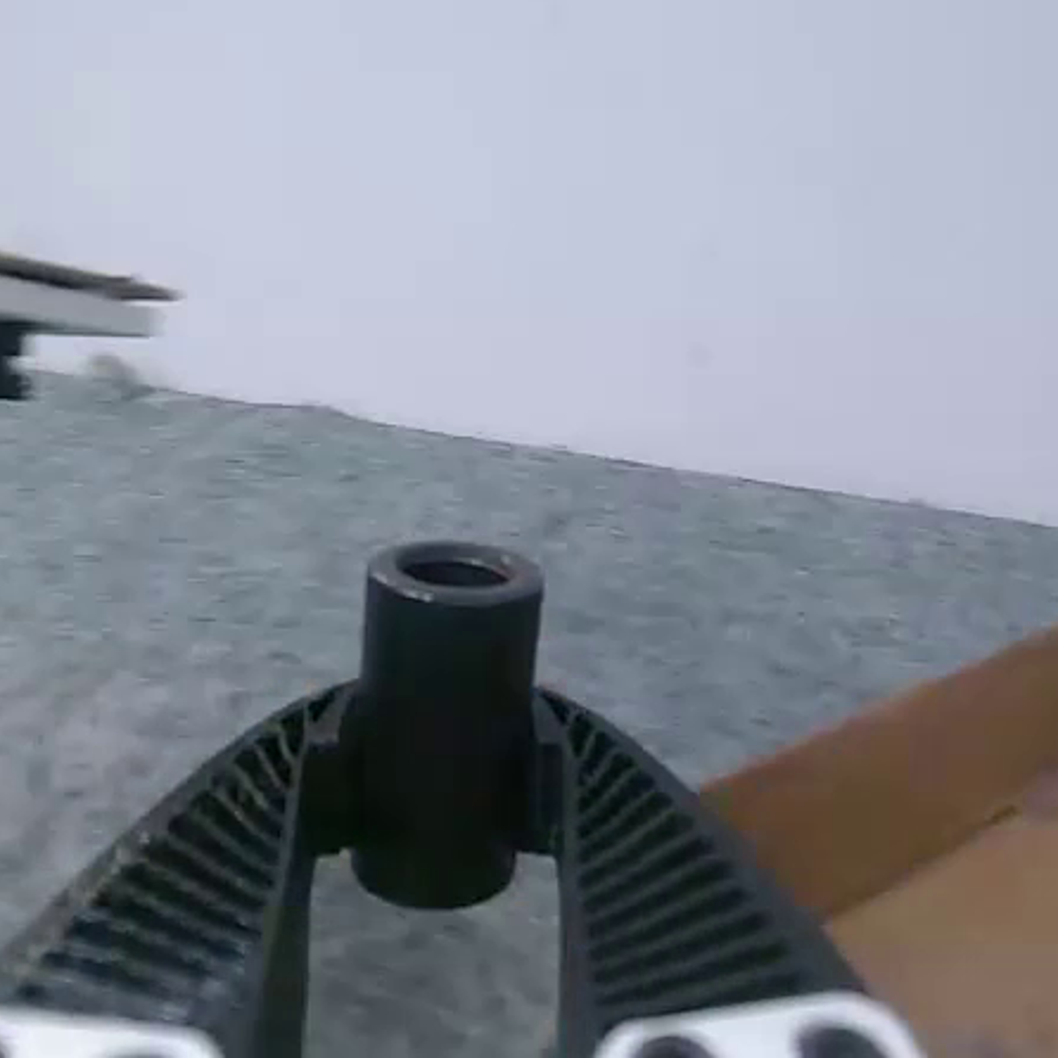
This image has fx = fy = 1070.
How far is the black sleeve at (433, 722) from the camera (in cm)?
12.4
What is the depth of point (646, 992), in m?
0.08
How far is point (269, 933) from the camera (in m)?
0.09
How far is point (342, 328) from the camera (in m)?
0.58
